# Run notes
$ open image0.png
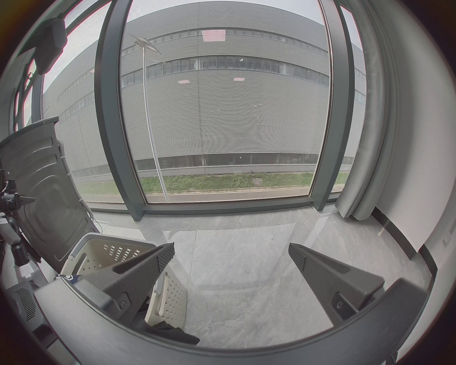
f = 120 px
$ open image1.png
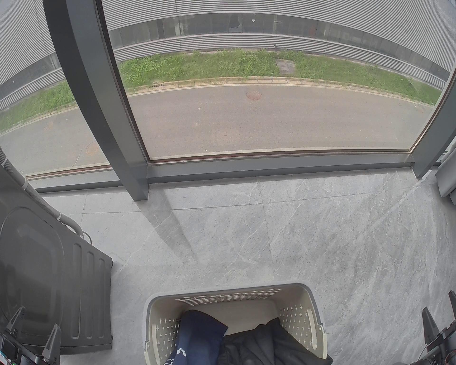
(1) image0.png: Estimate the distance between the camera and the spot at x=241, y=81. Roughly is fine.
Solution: 59 centimeters
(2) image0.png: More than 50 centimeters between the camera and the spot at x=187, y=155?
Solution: yes
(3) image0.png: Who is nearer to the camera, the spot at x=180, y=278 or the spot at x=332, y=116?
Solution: the spot at x=180, y=278
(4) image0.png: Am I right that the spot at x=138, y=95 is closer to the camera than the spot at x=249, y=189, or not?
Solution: yes
